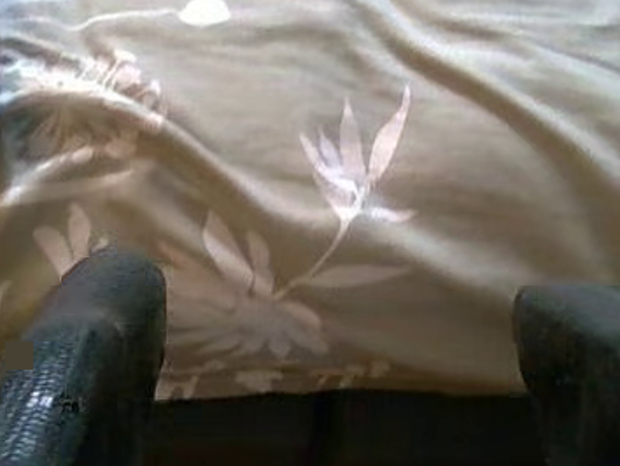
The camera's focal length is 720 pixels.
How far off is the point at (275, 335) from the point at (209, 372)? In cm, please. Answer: 4.8
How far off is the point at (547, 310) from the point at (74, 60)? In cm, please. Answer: 26.3
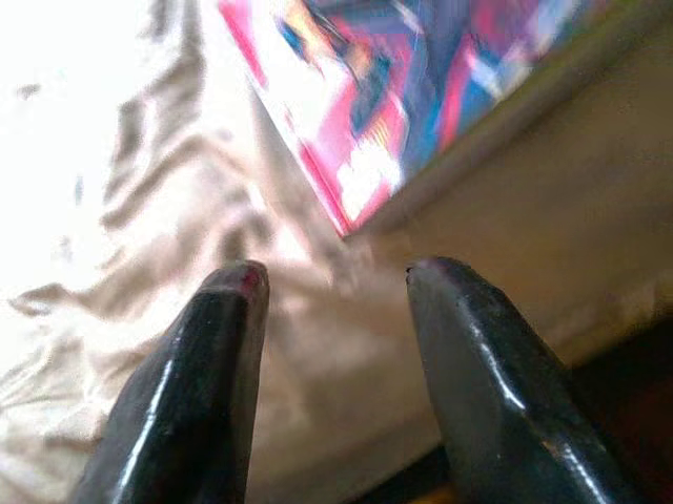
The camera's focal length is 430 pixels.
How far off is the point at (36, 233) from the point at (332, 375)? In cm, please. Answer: 31.5
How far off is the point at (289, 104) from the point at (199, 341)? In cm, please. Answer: 15.6
